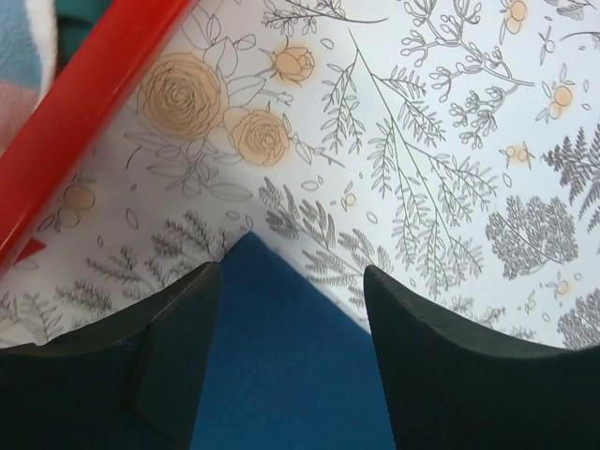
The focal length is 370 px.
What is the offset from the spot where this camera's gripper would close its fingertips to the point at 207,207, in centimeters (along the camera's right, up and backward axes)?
(-4.0, 2.8, -3.0)

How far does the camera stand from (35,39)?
0.327 feet

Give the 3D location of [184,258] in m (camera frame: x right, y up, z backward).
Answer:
(-0.053, -0.015, -0.181)

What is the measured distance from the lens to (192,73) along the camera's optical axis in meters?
0.17

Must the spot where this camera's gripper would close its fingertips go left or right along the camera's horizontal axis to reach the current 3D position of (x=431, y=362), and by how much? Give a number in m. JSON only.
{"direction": "right", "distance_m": 0.030}

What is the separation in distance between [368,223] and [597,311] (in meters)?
0.19

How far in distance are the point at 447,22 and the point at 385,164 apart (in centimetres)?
8.2

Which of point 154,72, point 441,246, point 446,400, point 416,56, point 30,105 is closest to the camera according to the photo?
point 446,400

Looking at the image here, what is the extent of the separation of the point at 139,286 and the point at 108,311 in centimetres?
1.9

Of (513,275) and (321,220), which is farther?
(513,275)

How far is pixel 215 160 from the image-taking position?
17.7 cm

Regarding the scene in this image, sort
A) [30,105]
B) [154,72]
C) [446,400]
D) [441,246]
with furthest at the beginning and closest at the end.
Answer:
[441,246]
[154,72]
[30,105]
[446,400]

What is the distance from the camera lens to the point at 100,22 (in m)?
0.09

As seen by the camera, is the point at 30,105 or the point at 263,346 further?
the point at 263,346

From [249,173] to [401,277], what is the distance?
0.342 feet

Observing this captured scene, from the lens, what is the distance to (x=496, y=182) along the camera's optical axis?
0.708ft

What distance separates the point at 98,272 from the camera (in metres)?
0.17

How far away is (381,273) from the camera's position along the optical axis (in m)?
0.13

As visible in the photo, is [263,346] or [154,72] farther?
[263,346]

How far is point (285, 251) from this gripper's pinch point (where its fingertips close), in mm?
43

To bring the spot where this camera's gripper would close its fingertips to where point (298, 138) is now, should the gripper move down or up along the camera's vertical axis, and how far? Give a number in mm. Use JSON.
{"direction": "up", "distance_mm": 63}

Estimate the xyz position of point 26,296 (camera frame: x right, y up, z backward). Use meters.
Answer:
(-0.122, -0.031, -0.167)

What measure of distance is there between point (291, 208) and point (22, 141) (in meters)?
0.12

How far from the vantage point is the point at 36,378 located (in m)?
0.05

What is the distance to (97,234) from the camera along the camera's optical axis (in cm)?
17.0

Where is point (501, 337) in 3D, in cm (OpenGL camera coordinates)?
(4.4, -2.3, -7.7)

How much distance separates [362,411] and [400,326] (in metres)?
0.14
